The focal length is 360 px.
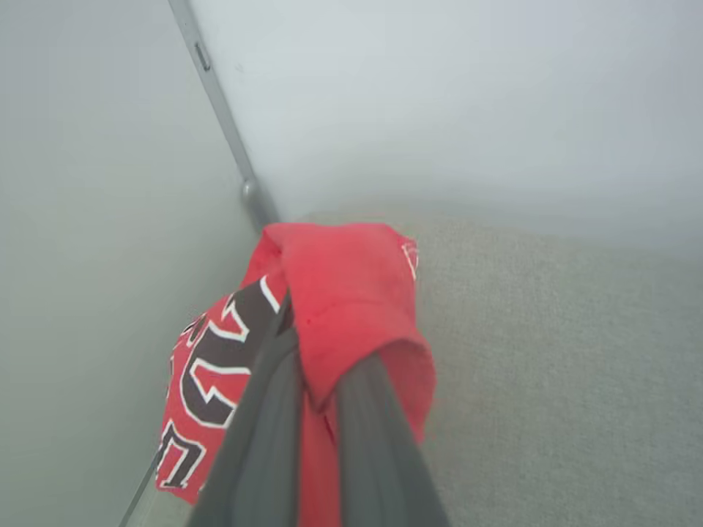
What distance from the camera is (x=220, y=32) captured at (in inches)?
17.78

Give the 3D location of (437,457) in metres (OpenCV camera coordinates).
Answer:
(0.060, 0.135, 0.254)

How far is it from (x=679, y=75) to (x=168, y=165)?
541 mm

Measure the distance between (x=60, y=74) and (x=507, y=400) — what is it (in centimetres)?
45.5

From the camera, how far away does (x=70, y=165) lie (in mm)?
318

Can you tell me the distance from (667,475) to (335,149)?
506 millimetres

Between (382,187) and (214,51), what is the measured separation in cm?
30.8

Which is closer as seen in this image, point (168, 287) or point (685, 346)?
point (685, 346)

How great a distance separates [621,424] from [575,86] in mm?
318

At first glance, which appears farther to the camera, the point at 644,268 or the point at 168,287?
the point at 168,287

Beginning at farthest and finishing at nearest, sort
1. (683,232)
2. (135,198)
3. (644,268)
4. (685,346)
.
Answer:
(683,232)
(135,198)
(644,268)
(685,346)

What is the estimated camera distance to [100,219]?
36.1 centimetres

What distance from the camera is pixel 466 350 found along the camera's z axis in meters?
0.30

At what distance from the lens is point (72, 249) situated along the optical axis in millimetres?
341

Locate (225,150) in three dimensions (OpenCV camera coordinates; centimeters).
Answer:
(-18.5, -16.7, 51.6)

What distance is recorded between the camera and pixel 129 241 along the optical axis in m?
0.40

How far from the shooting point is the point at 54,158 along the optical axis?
1.002 ft

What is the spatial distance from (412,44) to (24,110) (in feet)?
1.24

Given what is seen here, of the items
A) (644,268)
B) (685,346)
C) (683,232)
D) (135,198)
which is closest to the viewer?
(685,346)

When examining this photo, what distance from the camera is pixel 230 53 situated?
0.47m

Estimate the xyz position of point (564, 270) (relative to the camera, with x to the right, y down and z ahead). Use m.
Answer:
(0.200, 0.007, 0.343)

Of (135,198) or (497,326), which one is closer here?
(497,326)

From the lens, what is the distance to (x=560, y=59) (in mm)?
351
